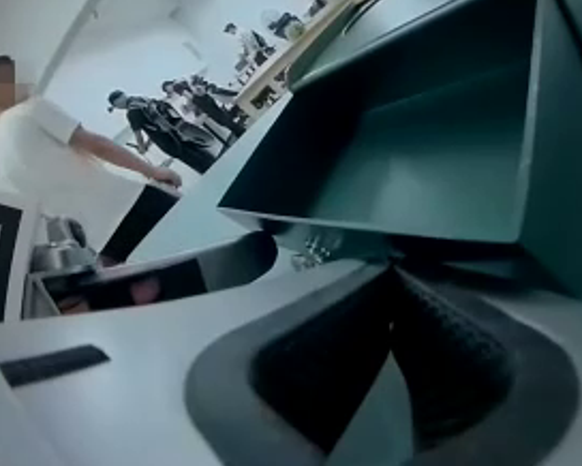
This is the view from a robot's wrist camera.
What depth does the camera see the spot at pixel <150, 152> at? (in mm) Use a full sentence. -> The distance between the camera and the spot at pixel <150, 152> comes out to 4375 mm.
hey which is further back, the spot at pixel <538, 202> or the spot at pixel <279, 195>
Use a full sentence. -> Between the spot at pixel <538, 202> and the spot at pixel <279, 195>, the object deeper in the scene is the spot at pixel <279, 195>.
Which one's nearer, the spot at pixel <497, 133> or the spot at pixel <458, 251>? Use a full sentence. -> Checking the spot at pixel <497, 133> against the spot at pixel <458, 251>, the one with less depth is the spot at pixel <458, 251>.
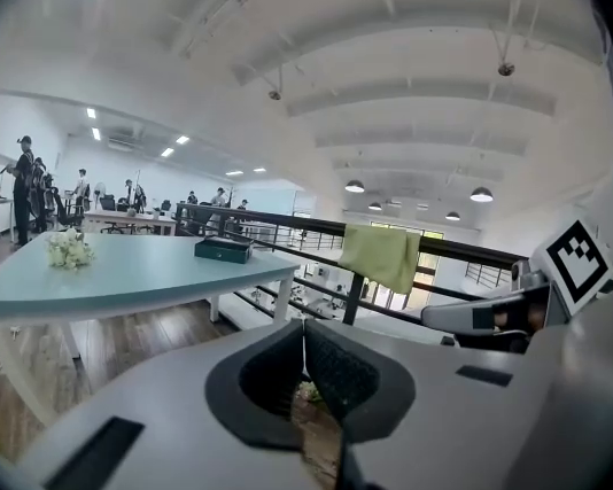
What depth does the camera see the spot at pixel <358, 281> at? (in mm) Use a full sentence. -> The distance between the camera and the spot at pixel <358, 281> comes out to 913 mm.
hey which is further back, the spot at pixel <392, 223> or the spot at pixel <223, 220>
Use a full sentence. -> Between the spot at pixel <392, 223> and the spot at pixel <223, 220>, the object deeper in the scene is the spot at pixel <392, 223>.
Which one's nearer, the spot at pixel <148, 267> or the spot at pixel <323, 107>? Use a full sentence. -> Checking the spot at pixel <148, 267> against the spot at pixel <323, 107>, the one with less depth is the spot at pixel <148, 267>.
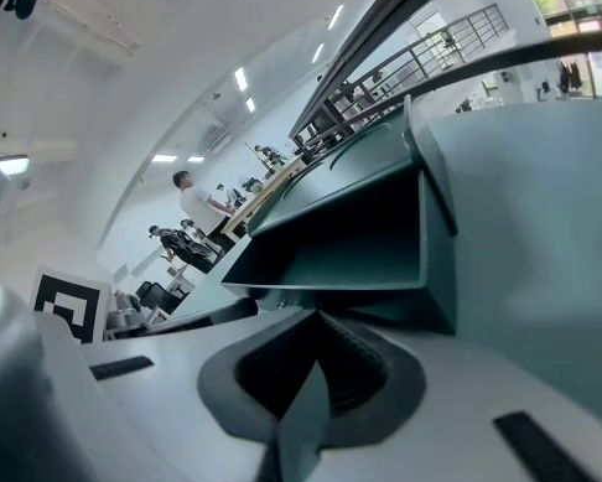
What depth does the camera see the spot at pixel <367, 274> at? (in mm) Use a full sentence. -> The distance between the camera and the spot at pixel <367, 274> comes out to 150 mm.
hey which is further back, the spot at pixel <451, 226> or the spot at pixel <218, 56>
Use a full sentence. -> Between the spot at pixel <451, 226> and the spot at pixel <218, 56>, the object deeper in the scene is the spot at pixel <218, 56>.
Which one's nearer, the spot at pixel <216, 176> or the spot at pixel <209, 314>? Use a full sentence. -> Checking the spot at pixel <216, 176> against the spot at pixel <209, 314>, the one with less depth is the spot at pixel <209, 314>.
